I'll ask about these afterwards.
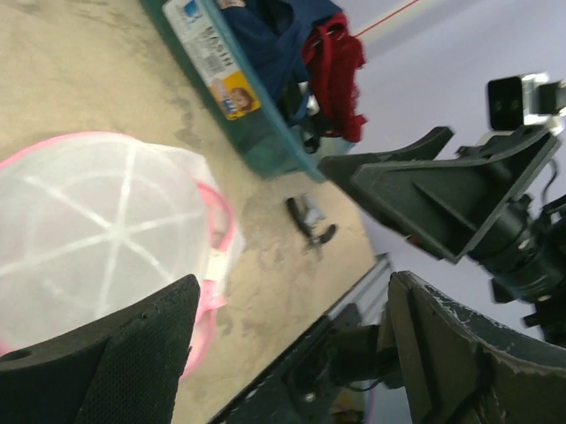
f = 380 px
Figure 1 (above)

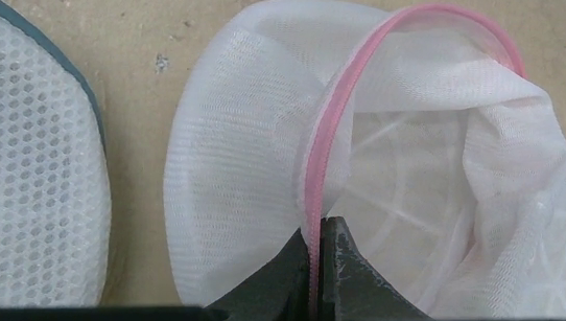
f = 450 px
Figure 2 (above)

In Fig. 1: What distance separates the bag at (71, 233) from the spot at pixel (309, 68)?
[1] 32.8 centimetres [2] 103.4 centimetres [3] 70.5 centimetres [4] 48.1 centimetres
1
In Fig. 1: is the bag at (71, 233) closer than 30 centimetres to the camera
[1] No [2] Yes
2
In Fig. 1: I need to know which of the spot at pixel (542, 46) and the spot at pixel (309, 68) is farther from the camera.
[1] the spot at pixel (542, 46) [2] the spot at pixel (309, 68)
1
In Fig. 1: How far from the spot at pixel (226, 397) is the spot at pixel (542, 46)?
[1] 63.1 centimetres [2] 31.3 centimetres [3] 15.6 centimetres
1
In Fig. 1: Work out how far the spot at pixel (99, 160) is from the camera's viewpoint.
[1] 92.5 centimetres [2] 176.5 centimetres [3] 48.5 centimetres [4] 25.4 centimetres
4
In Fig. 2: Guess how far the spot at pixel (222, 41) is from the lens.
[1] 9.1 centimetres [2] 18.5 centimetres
2
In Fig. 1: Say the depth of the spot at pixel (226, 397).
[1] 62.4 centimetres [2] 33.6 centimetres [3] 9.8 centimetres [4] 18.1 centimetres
2
